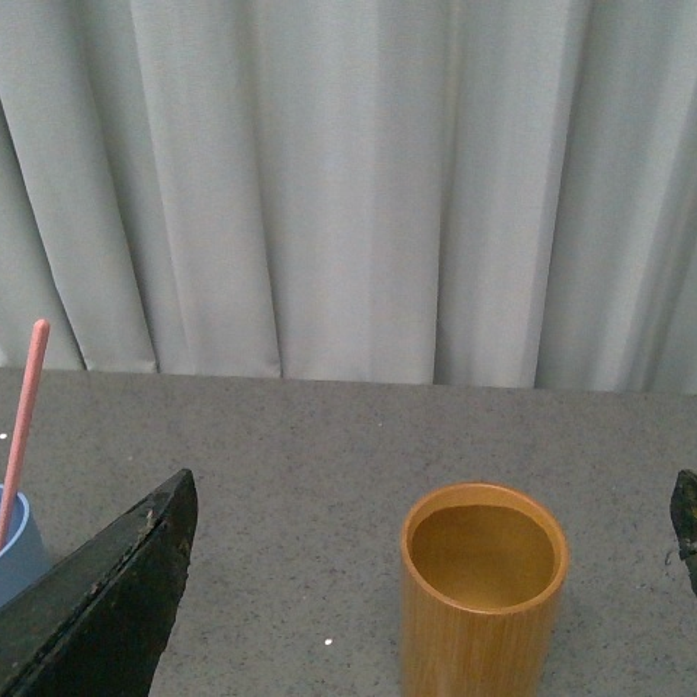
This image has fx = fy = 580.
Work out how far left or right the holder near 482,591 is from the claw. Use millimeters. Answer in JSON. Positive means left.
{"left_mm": -55}
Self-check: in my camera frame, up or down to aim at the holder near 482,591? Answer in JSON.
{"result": "down"}
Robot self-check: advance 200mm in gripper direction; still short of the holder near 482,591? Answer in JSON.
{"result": false}
